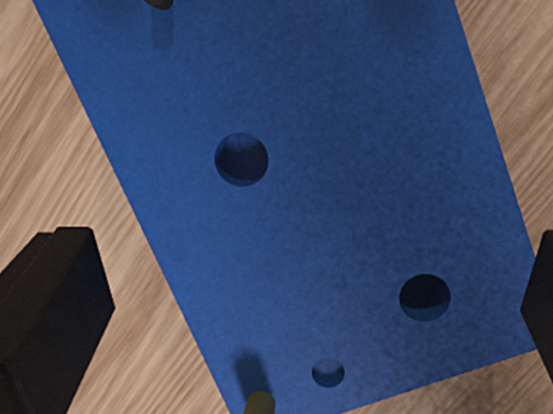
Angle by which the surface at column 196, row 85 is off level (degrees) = 0°
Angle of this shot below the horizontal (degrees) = 76°
